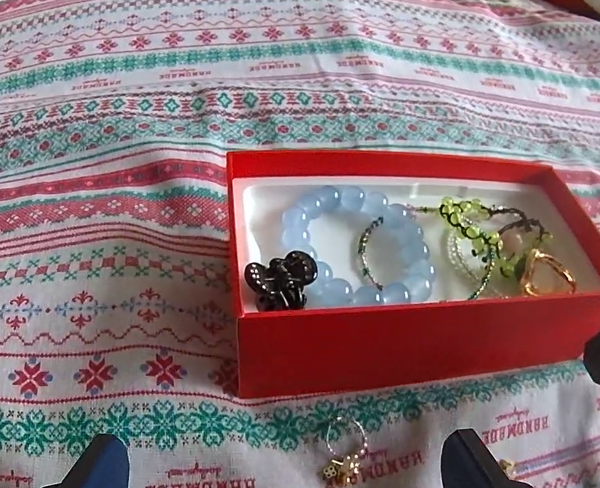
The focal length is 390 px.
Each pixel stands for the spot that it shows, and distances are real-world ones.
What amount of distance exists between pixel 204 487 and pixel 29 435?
0.072m

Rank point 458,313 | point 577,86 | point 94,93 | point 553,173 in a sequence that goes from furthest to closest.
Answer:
point 577,86, point 94,93, point 553,173, point 458,313

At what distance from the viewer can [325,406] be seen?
182mm

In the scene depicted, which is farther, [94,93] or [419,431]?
[94,93]

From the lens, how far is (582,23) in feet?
1.475

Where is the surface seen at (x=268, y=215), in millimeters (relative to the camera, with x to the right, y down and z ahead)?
(-14, -13, 203)

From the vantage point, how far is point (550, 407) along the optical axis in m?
0.186

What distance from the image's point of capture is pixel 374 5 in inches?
16.76

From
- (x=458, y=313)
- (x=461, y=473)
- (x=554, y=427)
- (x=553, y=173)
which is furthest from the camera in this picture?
(x=553, y=173)

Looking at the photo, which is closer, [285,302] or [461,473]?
[461,473]

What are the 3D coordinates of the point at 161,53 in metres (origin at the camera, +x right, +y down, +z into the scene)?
(-0.116, -0.167, 0.360)

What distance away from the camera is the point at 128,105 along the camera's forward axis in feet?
0.934

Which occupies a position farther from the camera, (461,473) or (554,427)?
(554,427)

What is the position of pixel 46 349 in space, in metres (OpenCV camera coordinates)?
(-0.107, 0.042, 0.169)

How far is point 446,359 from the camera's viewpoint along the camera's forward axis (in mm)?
180

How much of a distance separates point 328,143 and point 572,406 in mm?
211

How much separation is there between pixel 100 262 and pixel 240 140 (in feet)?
0.405

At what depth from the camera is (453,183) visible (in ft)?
0.761

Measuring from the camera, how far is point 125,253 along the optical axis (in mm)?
209

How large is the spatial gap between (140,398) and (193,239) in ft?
0.323

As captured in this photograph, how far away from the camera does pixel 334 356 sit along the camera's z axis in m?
0.167

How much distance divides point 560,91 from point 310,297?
411mm

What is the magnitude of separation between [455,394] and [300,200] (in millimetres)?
111
